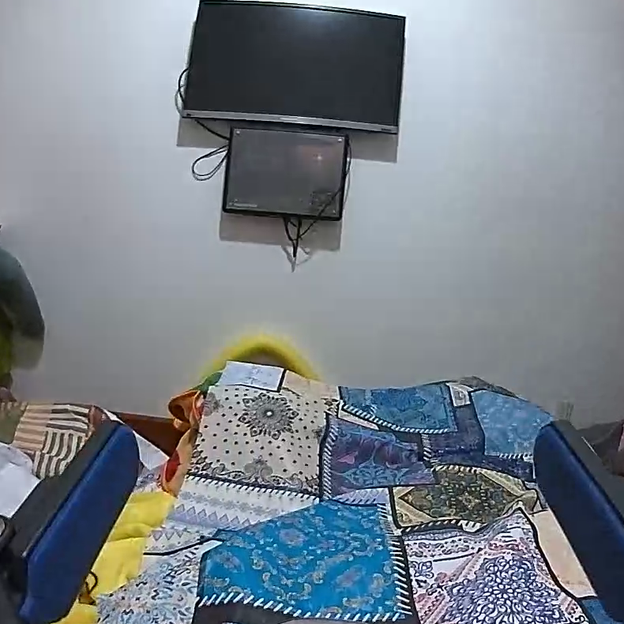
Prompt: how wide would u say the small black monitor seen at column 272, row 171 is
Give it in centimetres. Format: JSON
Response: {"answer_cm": 39.1}

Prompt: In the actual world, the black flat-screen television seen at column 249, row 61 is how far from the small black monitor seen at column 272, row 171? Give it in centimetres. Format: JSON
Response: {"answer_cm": 39.3}

